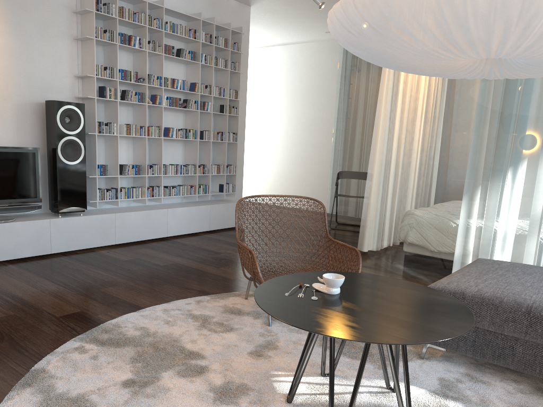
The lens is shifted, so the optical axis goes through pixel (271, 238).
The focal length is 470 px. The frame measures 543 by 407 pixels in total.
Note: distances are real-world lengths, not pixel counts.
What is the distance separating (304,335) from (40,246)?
2604 mm

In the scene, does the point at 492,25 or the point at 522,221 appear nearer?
the point at 492,25

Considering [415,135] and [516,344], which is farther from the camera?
[415,135]

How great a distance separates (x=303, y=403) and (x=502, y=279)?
1.28 metres

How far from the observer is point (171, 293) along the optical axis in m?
3.28

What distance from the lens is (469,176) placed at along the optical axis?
329 cm

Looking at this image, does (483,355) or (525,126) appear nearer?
(483,355)

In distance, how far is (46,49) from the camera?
13.5ft

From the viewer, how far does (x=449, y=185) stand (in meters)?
3.37

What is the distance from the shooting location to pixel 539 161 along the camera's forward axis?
301cm

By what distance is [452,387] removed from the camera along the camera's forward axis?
84.9 inches

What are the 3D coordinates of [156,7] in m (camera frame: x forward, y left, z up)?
(4.75, 1.16, 2.35)

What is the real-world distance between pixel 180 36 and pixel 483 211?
3.59 m

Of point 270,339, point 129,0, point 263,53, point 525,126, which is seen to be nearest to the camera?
point 270,339

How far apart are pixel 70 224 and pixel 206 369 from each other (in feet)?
8.54

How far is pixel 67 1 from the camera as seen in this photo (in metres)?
4.20

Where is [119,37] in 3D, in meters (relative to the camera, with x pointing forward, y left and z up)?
(4.43, 1.43, 1.90)

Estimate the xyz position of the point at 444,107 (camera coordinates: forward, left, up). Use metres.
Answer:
(3.33, -1.23, 0.93)

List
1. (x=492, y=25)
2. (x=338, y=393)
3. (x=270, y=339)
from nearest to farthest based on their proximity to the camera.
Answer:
(x=492, y=25) → (x=338, y=393) → (x=270, y=339)

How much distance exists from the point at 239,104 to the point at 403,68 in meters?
4.15

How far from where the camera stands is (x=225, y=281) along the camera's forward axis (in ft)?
12.0

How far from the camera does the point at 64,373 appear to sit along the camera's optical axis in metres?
2.08

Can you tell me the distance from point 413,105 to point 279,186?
5054 millimetres
